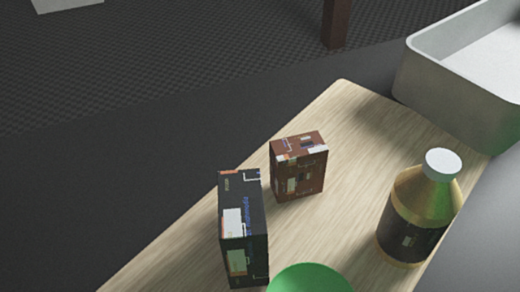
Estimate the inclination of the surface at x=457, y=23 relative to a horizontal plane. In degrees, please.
90
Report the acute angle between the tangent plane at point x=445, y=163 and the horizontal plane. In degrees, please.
0
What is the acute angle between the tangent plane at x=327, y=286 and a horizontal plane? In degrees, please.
33
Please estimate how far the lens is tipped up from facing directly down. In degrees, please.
43
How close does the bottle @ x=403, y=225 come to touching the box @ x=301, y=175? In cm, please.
8.2
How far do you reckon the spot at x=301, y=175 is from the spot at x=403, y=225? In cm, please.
13.3
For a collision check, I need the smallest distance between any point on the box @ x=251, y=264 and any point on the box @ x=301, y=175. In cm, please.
3.6
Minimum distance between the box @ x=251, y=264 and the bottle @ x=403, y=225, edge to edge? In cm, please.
13.0
